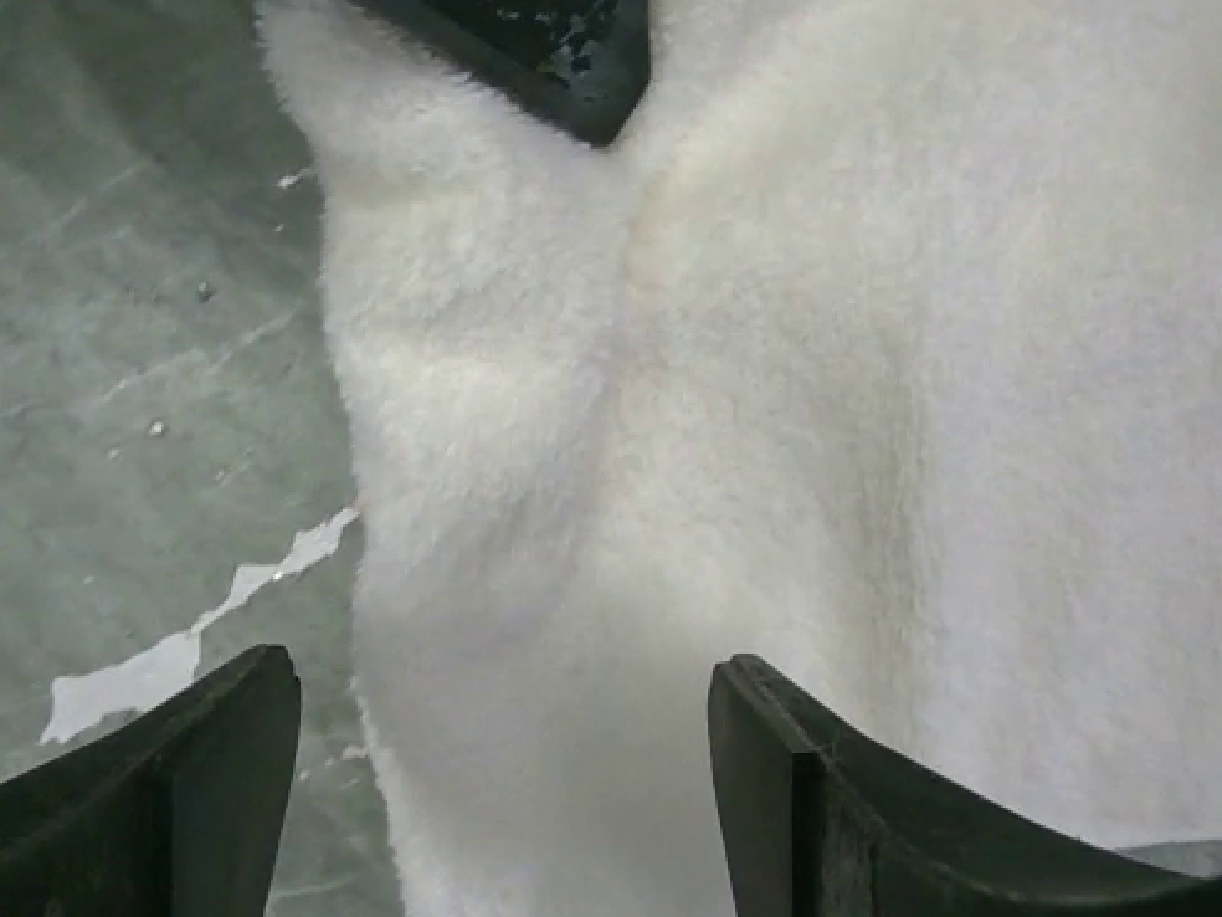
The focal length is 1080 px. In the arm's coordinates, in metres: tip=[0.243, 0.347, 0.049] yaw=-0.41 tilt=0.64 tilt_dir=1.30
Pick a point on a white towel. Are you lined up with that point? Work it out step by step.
White towel: at (1002, 383)
Spot straight below the gripper: (529, 611)
Offset right in the image ≈ 0.074 m
Offset up in the image ≈ 0.038 m
Image right, in the arm's axes = (cos(yaw), sin(yaw)) = (cos(-0.41), sin(-0.41)) = (0.917, -0.399)
Image up, in the arm's axes = (-sin(yaw), cos(yaw)) = (0.399, 0.917)
Move = offset right · image right + offset up · image up = 0.074 · (0.917, -0.399) + 0.038 · (0.399, 0.917) = (0.083, 0.005) m
Goal = tip + move = (0.243, 0.347) + (0.083, 0.005) = (0.326, 0.352) m
Distance to move = √(0.083² + 0.005²) = 0.083 m
Lined up (within 0.02 m)? 0.083 ≥ 0.02, so no
